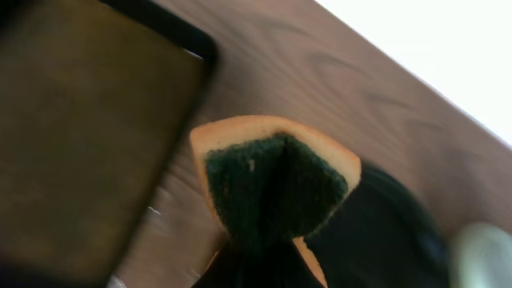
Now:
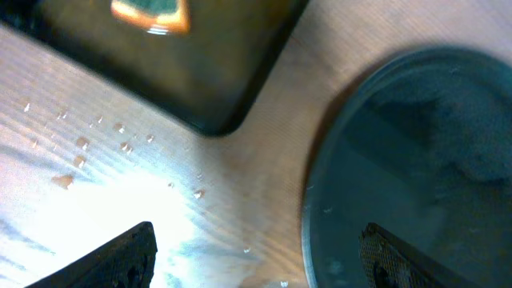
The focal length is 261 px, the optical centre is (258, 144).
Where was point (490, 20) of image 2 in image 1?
[354, 130]
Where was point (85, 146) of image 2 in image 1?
out of view
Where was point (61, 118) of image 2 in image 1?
out of view
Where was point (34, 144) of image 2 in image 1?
out of view
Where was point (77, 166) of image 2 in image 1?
out of view
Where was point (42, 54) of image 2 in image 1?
out of view
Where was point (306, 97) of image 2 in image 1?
[192, 234]
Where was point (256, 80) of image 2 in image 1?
[135, 230]
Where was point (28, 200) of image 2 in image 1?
out of view
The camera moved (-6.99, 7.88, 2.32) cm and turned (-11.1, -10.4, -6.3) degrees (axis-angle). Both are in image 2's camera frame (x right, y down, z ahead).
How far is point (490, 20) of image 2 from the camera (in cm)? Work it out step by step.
Match in image 1: (354, 130)
Lens distortion: small
Corrected for the turn = (354, 130) rotated by (11.1, 10.4, 6.3) degrees = (420, 89)
Parallax in x = 420 - 490 = -70 px
Pixels from centre = 420 - 258 = 162 px
Depth = (focal length · move right - pixels from centre · move ahead) / parallax = (261 · (-6.99) - 162 · 2.32) / (-70) = (-1824.39 - 375.84) / (-70) = -2200.23 / (-70) = 31.4 cm
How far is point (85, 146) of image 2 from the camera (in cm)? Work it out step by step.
Match in image 1: out of view, so can't triangulate
Estimated depth ≈ 20.9 cm
